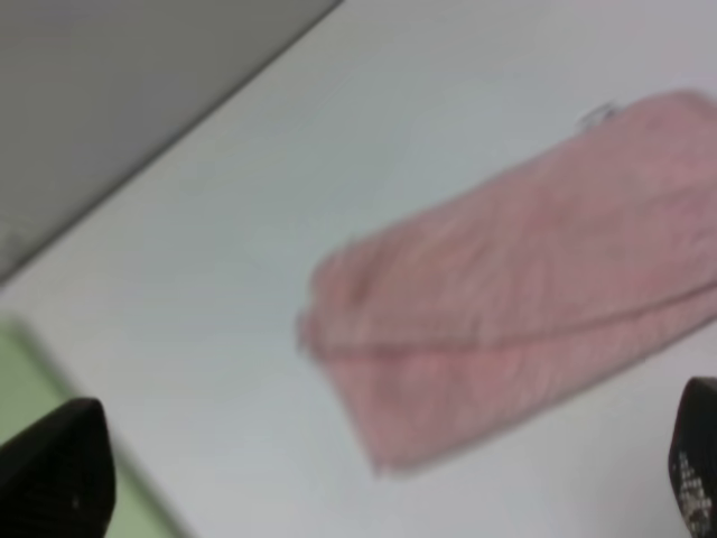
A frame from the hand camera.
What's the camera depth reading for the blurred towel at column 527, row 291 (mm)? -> 457
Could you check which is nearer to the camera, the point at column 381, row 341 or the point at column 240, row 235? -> point at column 381, row 341
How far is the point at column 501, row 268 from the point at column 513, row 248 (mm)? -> 17
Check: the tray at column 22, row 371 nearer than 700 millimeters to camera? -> Yes
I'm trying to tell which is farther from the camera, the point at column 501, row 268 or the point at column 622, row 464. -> point at column 501, row 268
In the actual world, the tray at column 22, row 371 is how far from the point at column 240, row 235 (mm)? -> 196
